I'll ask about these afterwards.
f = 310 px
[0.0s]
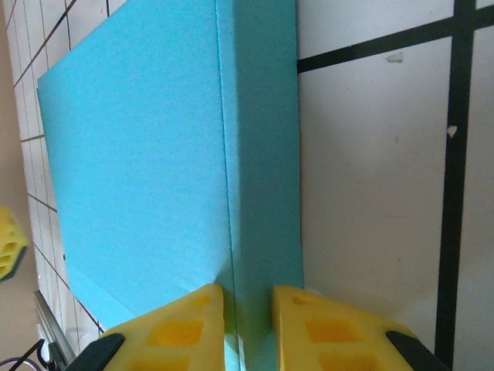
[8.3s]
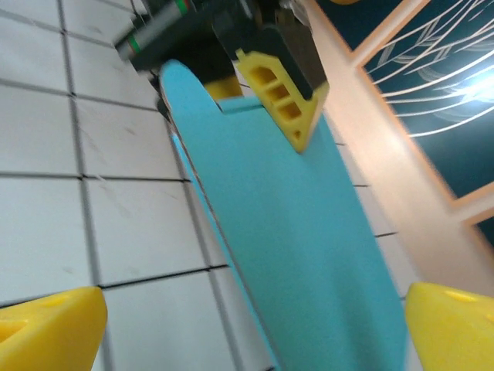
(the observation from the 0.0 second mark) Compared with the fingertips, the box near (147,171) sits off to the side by 1.5 inches left.
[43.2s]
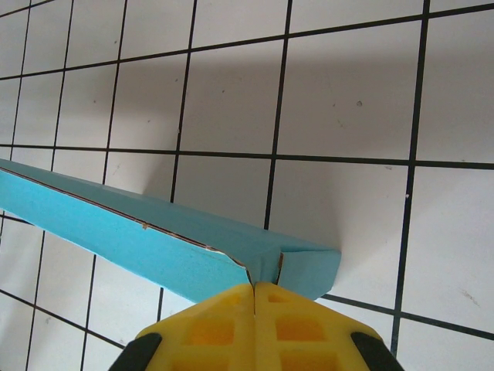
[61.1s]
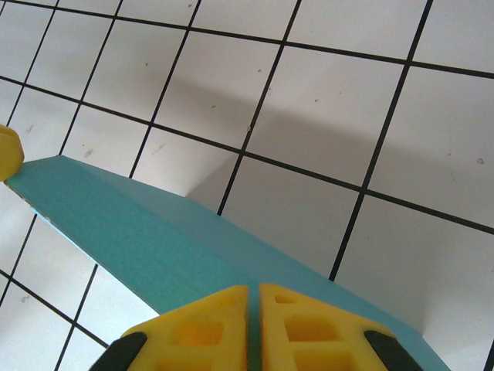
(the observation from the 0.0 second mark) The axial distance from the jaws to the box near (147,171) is 1.4 inches.
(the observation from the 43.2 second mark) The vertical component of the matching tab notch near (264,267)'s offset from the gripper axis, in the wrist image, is 0.2 inches up.
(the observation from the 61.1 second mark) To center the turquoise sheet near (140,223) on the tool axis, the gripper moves 1.8 inches left and 0.1 inches up.
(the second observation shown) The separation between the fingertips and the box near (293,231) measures 2.1 inches.
